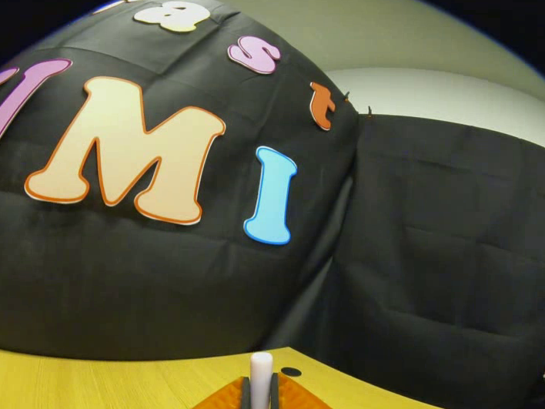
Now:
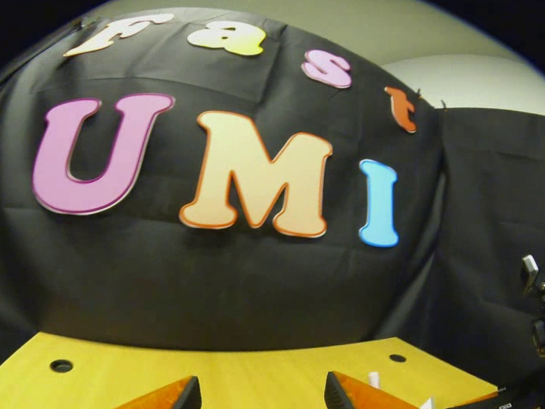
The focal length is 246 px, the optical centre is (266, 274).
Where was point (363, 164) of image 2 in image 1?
[260, 151]
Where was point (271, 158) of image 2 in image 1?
[148, 128]
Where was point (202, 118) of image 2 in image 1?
[90, 82]
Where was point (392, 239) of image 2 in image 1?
[283, 236]
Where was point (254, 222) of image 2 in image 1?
[109, 199]
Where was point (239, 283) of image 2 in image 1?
[86, 274]
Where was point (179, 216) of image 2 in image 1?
[24, 186]
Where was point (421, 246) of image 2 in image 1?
[319, 247]
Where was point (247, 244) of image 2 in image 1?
[100, 226]
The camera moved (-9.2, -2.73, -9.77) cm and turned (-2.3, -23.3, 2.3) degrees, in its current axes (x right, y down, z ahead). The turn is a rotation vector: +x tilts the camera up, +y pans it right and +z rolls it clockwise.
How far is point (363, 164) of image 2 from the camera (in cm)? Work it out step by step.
In image 1: (260, 151)
Lens distortion: too large to triangulate
Depth: about 61.3 cm
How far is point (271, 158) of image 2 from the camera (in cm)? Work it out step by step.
In image 1: (148, 128)
Lens distortion: too large to triangulate
Depth: about 50.6 cm
